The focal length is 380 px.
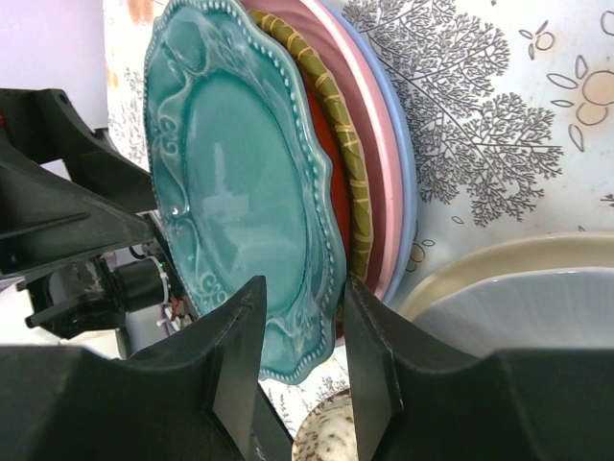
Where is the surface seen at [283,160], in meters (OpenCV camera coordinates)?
(-0.010, -0.032, 0.166)

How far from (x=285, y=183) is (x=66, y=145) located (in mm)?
195

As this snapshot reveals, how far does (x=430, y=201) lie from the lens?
17.2cm

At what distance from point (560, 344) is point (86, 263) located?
1.467 feet

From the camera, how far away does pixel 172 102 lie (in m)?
0.23

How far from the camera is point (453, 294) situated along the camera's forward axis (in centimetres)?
12.2

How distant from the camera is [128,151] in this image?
531mm

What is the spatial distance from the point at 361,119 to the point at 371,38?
0.227ft

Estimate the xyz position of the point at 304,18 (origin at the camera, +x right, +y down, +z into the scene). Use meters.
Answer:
(-0.001, -0.083, 0.143)

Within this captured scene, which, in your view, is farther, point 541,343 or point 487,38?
point 487,38

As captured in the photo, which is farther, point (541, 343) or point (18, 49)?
point (18, 49)

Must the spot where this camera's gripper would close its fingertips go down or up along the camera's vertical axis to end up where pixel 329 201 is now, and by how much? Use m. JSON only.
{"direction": "up", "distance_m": 0.030}

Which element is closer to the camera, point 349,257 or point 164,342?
point 164,342

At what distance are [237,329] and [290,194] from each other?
9.0cm

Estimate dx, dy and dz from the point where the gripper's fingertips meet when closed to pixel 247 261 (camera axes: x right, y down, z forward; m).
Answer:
(-0.033, -0.003, 0.072)

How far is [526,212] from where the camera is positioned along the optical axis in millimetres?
141

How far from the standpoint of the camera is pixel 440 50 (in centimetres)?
15.3

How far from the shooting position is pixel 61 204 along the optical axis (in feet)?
0.67

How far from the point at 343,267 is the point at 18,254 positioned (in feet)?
0.61

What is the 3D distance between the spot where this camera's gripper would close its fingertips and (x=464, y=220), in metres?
0.07

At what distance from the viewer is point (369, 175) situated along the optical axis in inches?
5.42

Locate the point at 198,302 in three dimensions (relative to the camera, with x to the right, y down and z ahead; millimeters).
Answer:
(-78, 48, 268)

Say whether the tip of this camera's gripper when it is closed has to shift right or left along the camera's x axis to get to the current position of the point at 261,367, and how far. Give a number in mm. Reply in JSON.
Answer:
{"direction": "left", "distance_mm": 25}

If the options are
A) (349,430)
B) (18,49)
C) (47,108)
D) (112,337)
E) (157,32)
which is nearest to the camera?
(349,430)

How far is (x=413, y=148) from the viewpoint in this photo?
173 millimetres

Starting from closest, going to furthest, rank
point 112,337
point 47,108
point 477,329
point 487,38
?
1. point 477,329
2. point 487,38
3. point 47,108
4. point 112,337

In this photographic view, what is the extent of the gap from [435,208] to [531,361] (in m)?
0.14
